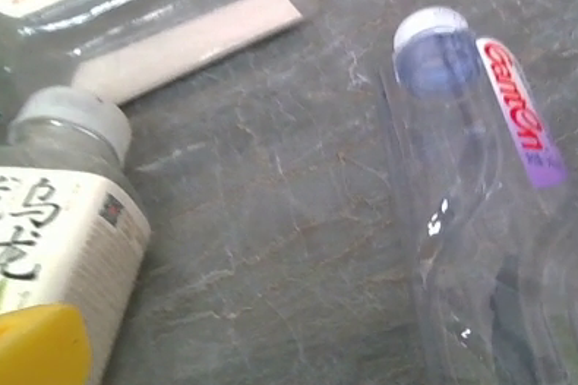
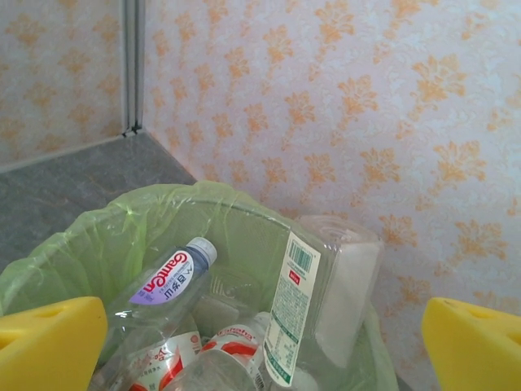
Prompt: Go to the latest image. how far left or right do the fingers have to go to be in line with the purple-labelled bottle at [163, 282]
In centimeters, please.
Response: Left 8.4 centimetres.

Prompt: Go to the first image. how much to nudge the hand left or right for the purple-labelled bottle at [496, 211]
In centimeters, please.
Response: Right 4.7 centimetres.

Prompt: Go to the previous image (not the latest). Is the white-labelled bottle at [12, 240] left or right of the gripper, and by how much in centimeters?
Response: Left 10.1 centimetres.

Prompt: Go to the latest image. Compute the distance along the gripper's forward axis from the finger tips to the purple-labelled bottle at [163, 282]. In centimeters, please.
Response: About 13.6 centimetres.

